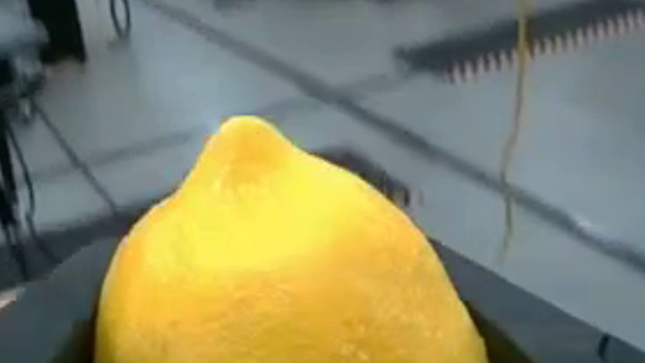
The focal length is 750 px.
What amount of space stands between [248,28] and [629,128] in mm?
1909

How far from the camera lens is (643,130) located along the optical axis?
2694 millimetres

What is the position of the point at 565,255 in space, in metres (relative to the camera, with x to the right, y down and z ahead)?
(0.611, 0.188, 2.085)

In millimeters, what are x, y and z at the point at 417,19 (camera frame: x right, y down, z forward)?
(455, -810, 3855)

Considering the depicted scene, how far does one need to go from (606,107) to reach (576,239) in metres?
0.90

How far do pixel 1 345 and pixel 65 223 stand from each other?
2.31m

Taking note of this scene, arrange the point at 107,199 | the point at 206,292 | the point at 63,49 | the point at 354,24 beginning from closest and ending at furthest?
the point at 206,292 < the point at 107,199 < the point at 63,49 < the point at 354,24

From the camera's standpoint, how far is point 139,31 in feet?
12.92

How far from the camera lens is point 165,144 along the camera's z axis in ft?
8.93

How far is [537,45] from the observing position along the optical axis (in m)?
3.46

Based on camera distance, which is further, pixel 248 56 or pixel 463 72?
pixel 248 56

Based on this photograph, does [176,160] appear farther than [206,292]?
Yes

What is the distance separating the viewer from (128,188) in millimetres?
2431

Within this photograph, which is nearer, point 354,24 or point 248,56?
point 248,56

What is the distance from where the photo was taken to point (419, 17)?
385.1cm

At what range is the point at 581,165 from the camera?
2506 millimetres

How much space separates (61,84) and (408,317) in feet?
11.35

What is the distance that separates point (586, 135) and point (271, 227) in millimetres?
2736

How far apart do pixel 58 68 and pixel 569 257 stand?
247.7cm

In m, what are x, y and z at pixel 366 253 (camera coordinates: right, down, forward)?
(0.005, 0.008, 0.089)

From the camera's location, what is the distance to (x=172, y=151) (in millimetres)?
2663

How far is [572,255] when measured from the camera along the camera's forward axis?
2.08 meters

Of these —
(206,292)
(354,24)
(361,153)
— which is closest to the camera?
(206,292)
